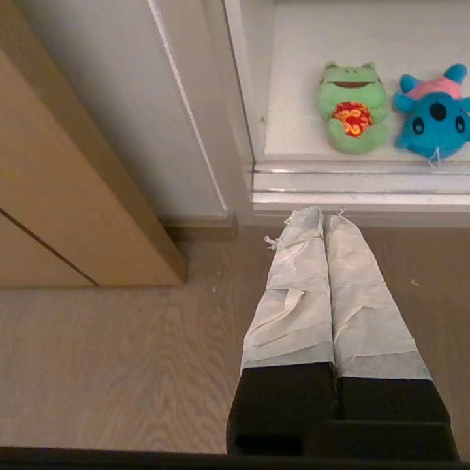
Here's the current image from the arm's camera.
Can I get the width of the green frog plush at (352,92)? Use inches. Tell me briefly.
It measures about 4.9 in.
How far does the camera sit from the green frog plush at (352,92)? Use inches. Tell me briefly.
The green frog plush at (352,92) sits about 29.6 in away.
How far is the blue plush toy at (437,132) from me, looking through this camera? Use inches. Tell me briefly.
About 27.8 in from the camera.
